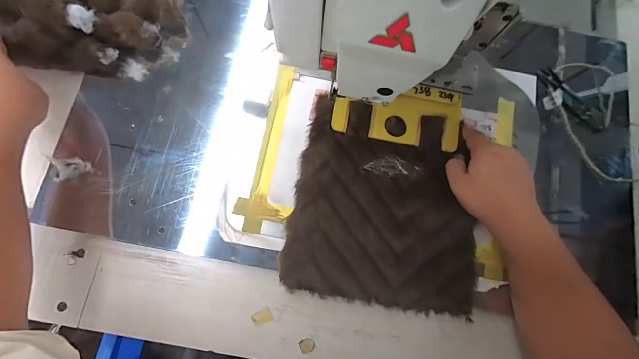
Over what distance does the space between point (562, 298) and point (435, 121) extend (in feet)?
0.845

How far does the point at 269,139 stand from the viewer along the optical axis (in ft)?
1.362

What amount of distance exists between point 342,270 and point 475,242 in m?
0.187

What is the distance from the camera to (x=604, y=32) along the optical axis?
49.6 centimetres

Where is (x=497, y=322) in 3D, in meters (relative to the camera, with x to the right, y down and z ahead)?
(0.238, 0.191, 0.391)

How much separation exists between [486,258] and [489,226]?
0.064m

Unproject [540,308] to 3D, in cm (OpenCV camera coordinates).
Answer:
(25.6, 15.0, 33.8)

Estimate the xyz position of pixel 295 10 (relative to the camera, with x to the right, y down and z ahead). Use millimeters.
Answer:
(-19, -133, 231)

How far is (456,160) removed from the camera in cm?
39.5

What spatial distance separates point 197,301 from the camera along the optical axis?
1.250 ft

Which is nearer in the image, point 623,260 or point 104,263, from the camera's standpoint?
point 104,263

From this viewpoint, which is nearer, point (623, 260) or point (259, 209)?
point (259, 209)

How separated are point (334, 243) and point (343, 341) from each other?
0.133 meters

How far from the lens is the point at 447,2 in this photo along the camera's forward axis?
0.198m

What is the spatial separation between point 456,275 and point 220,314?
31.1 centimetres

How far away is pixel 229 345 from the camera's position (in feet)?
1.238

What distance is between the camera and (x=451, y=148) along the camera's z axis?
41.4 cm

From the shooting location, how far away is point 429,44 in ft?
0.760

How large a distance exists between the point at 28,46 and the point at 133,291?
34.9cm

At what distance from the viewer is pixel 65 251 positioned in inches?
15.36
